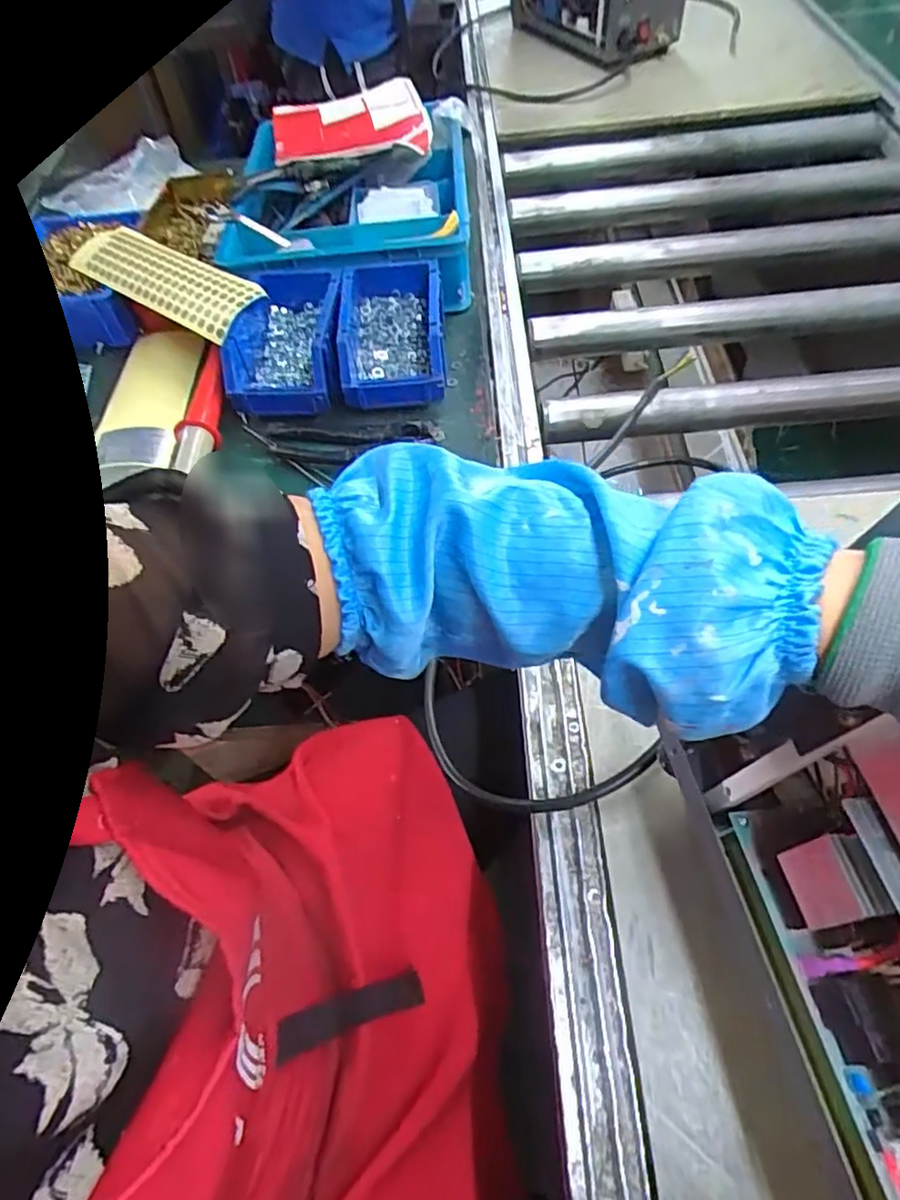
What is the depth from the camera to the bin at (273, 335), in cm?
67.1
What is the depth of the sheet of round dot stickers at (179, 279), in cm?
69.7
